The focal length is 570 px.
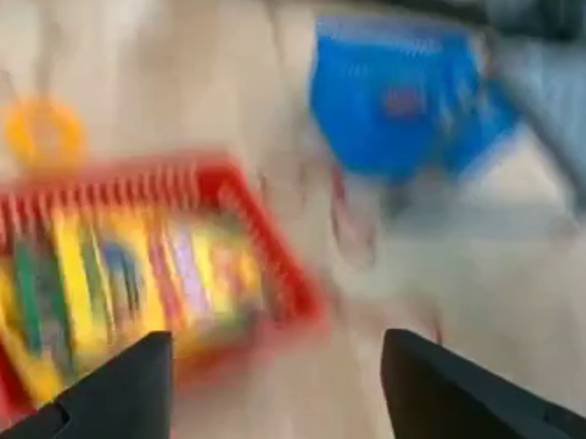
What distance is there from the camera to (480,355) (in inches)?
14.66

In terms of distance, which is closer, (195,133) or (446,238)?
(195,133)

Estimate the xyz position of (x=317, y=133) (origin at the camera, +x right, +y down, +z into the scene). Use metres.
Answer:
(0.018, -0.067, 0.456)

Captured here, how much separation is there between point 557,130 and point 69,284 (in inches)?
9.57

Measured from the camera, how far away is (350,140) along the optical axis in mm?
416

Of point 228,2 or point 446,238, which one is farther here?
point 228,2

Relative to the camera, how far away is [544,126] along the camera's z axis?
29.9cm

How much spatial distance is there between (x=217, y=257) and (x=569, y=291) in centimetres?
30.2

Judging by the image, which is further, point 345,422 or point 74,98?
point 74,98

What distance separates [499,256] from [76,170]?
312mm

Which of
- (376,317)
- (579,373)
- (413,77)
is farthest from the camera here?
(413,77)

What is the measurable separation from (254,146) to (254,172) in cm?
2.7

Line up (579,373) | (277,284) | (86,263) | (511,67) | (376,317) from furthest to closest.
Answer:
(579,373), (376,317), (511,67), (277,284), (86,263)

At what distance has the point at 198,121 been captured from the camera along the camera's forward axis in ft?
1.35

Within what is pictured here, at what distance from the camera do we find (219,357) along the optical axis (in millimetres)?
246

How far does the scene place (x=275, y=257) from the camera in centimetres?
28.7

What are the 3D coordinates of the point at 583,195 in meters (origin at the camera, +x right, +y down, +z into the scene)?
(0.132, -0.011, 0.279)

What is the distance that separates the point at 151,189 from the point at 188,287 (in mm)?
65

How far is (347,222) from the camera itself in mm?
404

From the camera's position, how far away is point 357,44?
1.551 ft

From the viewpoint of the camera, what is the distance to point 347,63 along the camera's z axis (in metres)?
0.48

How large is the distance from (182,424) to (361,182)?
238 mm

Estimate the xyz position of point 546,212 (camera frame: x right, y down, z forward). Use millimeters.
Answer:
(212, -5, 509)
